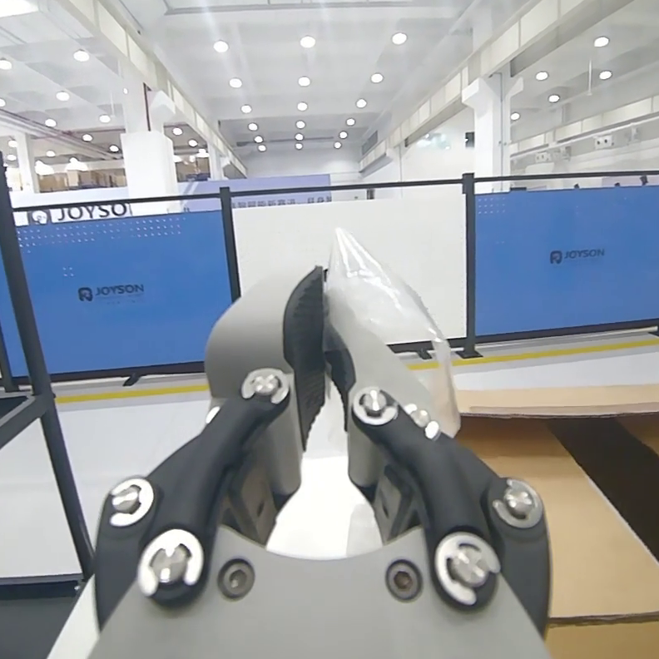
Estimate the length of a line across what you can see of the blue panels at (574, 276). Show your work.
Actual size ≈ 91.2 cm
Opposite edges: (570, 188), (577, 328)
Apparent size = √((577 − 570)² + (328 − 188)²) = 140 px
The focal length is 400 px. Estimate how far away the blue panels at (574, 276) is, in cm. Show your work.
Distance from the camera = focal length × actual size ÷ apparent size = 400 × 91.2 ÷ 140 = 260.6 cm
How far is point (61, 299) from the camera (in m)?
2.341
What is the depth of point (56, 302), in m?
2.341
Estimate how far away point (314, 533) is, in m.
0.430
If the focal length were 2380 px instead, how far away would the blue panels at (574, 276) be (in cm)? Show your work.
Distance from the camera = focal length × actual size ÷ apparent size = 2380 × 91.2 ÷ 140 = 1550.4 cm
